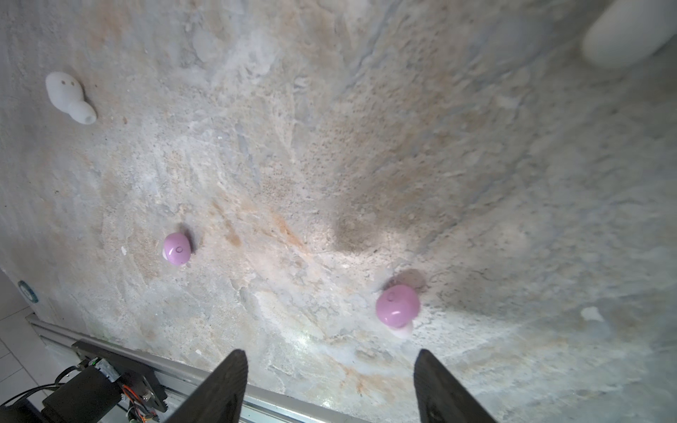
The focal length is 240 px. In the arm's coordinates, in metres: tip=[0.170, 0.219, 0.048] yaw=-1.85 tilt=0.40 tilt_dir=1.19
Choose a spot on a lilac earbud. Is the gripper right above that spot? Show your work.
Lilac earbud: at (397, 305)
Spot straight below the gripper: (357, 296)
Offset right in the picture ~ 0.021 m
Offset up in the picture ~ 0.010 m, ignoring height (the point only appears below the landing spot because of the viewpoint)
Picture right, in the arm's axes = (cos(yaw), sin(yaw)) = (cos(-1.85), sin(-1.85)) = (-0.276, -0.961)
Picture up, in the arm's axes = (-sin(yaw), cos(yaw)) = (0.961, -0.276)
Move = offset right * picture right + offset up * picture up = 0.021 * (-0.276, -0.961) + 0.010 * (0.961, -0.276) = (0.004, -0.023) m
New position = tip + move = (0.170, 0.219) + (0.004, -0.023) = (0.174, 0.196) m
Length of the move = sqrt(0.004**2 + (-0.023)**2) = 0.023 m
Lined up (within 0.02 m)? 0.023 >= 0.02, so no
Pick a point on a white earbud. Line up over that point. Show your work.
White earbud: at (69, 97)
Spot straight below the gripper: (357, 296)
Offset right in the picture ~ -0.181 m
Offset up in the picture ~ 0.091 m
Picture right, in the arm's axes = (cos(yaw), sin(yaw)) = (cos(-1.85), sin(-1.85)) = (-0.276, -0.961)
Picture up, in the arm's axes = (-sin(yaw), cos(yaw)) = (0.961, -0.276)
Move = offset right * picture right + offset up * picture up = -0.181 * (-0.276, -0.961) + 0.091 * (0.961, -0.276) = (0.137, 0.149) m
New position = tip + move = (0.170, 0.219) + (0.137, 0.149) = (0.307, 0.368) m
Length of the move = sqrt(0.137**2 + 0.149**2) = 0.202 m
Lined up already (within 0.02 m)? 0.202 >= 0.02, so no
